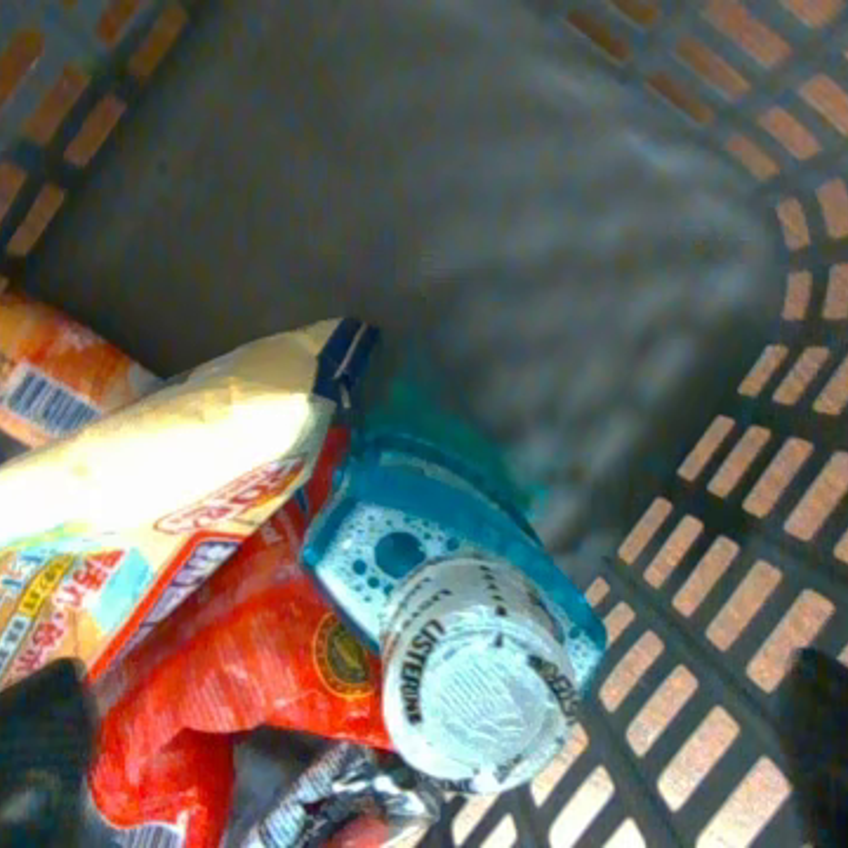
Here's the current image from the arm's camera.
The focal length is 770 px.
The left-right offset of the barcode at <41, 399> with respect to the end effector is one hundred twenty-three millimetres to the left.
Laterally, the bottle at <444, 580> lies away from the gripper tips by one millimetre to the right.
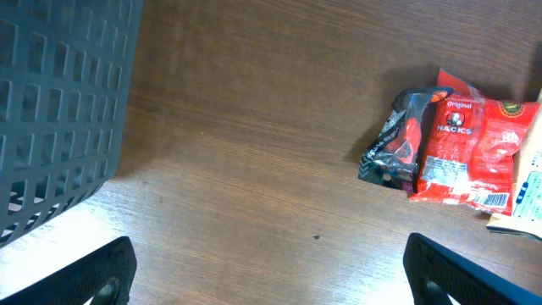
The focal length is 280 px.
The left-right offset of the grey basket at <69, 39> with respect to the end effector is one hundred sixty-seven millimetres to the left.
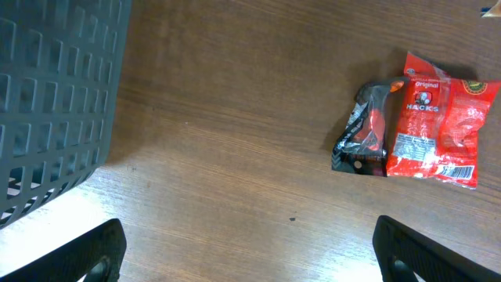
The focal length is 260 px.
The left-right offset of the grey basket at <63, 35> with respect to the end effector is one hundred sixty-seven millimetres to the left.
